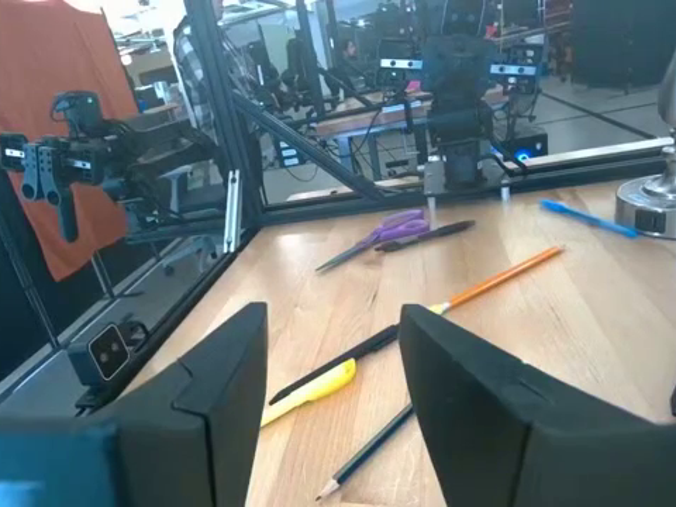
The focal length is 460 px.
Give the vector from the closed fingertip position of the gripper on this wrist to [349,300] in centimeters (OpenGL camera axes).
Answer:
(1.2, -3.3, -38.6)

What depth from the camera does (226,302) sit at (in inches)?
21.61

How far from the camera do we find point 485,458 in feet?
0.232

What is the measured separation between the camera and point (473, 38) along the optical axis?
55.2 cm

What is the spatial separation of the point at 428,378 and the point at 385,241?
1.741 feet

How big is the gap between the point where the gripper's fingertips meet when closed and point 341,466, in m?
0.213

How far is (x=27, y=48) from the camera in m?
2.009

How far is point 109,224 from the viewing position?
2.531 meters

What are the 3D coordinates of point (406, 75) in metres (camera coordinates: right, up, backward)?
(0.083, 0.222, -0.574)

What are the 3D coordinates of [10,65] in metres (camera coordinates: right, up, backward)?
(-1.496, 0.862, -1.908)

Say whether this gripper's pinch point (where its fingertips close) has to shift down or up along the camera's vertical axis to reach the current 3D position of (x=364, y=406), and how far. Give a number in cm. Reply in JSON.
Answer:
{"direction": "down", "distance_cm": 9.6}

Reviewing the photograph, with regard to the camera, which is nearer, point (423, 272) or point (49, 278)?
point (423, 272)

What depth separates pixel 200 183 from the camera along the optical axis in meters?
0.840

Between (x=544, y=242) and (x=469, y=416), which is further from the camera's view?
(x=544, y=242)

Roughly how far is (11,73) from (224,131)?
6.145ft

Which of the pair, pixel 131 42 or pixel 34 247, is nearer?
pixel 34 247

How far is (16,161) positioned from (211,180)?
0.322 metres

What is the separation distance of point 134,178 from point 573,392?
829mm

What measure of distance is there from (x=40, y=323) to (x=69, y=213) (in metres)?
1.810

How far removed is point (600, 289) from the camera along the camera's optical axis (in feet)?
1.424

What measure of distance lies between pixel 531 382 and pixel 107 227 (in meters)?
2.813

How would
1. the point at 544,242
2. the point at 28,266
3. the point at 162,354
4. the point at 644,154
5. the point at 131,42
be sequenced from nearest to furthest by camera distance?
the point at 162,354, the point at 544,242, the point at 644,154, the point at 28,266, the point at 131,42

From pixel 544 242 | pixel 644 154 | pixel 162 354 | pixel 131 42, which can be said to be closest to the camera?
pixel 162 354

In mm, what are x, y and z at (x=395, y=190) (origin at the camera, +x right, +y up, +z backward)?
(90, 102, -750)

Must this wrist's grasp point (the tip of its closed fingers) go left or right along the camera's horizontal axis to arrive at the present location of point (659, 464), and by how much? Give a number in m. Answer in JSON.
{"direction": "right", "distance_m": 0.029}

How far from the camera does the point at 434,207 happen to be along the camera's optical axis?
717 millimetres

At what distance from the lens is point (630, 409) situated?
0.996 feet
